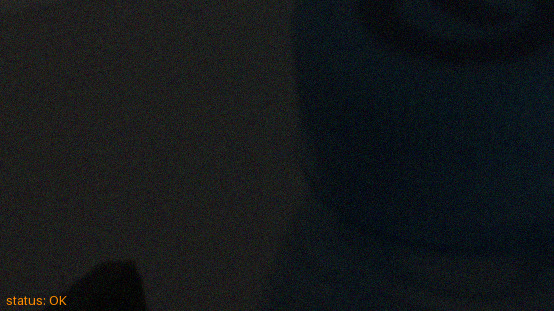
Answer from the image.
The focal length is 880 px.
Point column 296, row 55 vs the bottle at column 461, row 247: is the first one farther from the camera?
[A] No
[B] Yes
[B] Yes
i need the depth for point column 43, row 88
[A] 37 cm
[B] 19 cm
[A] 37 cm
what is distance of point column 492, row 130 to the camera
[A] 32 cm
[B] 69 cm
[A] 32 cm
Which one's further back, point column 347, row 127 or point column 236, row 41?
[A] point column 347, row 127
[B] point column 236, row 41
[B] point column 236, row 41
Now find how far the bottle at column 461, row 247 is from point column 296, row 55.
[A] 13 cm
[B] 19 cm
[A] 13 cm
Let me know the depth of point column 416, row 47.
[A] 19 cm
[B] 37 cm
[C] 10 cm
[B] 37 cm
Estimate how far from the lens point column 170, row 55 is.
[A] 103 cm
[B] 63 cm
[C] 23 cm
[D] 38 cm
[D] 38 cm
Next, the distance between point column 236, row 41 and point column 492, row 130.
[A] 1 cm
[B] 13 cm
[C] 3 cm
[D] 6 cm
[B] 13 cm
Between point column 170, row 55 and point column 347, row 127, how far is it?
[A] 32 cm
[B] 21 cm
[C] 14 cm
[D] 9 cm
[D] 9 cm
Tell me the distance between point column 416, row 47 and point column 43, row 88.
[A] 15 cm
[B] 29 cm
[A] 15 cm
